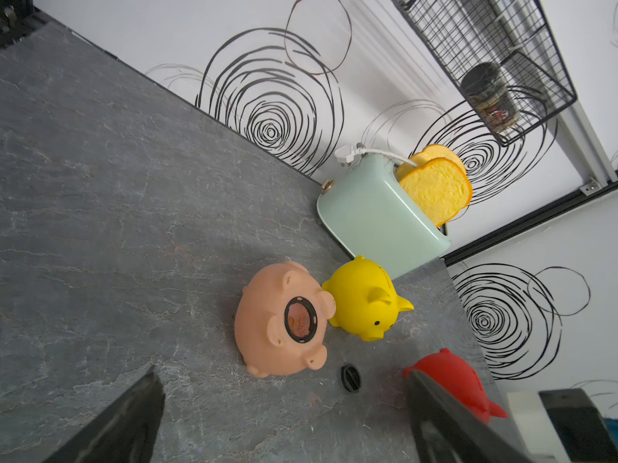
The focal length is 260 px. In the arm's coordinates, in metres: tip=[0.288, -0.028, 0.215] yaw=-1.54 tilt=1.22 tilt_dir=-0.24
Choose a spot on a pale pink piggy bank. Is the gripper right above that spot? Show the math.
Pale pink piggy bank: at (286, 307)
Spot straight below the gripper: (141, 421)
Offset right in the image ≈ 0.092 m
Offset up in the image ≈ 0.089 m
Image right, in the arm's axes = (cos(yaw), sin(yaw)) = (cos(-1.54), sin(-1.54)) = (0.031, -1.000)
Image up, in the arm's axes = (-sin(yaw), cos(yaw)) = (1.000, 0.031)
Move = offset right × image right + offset up × image up = 0.092 × (0.031, -1.000) + 0.089 × (1.000, 0.031) = (0.092, -0.089) m
Goal = tip + move = (0.288, -0.028) + (0.092, -0.089) = (0.380, -0.117) m
Length of the move = √(0.092² + (-0.089)²) = 0.128 m
Lined up (within 0.02 m)? 0.128 ≥ 0.02, so no
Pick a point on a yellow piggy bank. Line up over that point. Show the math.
Yellow piggy bank: at (360, 288)
Spot straight below the gripper: (141, 421)
Offset right in the image ≈ 0.240 m
Offset up in the image ≈ 0.158 m
Image right, in the arm's axes = (cos(yaw), sin(yaw)) = (cos(-1.54), sin(-1.54)) = (0.031, -1.000)
Image up, in the arm's axes = (-sin(yaw), cos(yaw)) = (1.000, 0.031)
Move = offset right × image right + offset up × image up = 0.240 × (0.031, -1.000) + 0.158 × (1.000, 0.031) = (0.165, -0.235) m
Goal = tip + move = (0.288, -0.028) + (0.165, -0.235) = (0.453, -0.263) m
Length of the move = √(0.165² + (-0.235)²) = 0.287 m
Lined up to begin with (within 0.02 m)? 0.287 ≥ 0.02, so no
